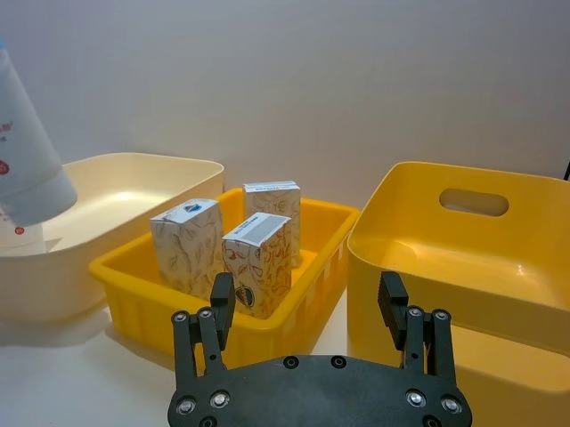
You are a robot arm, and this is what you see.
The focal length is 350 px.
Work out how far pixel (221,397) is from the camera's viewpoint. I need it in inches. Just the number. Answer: 4.4
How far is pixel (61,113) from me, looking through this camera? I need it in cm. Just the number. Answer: 69.1
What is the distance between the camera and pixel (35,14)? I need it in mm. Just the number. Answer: 626
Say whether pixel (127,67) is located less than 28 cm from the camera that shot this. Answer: no
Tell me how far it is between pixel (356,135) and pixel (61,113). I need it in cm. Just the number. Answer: 59.4
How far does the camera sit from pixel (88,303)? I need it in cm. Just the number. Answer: 33.6
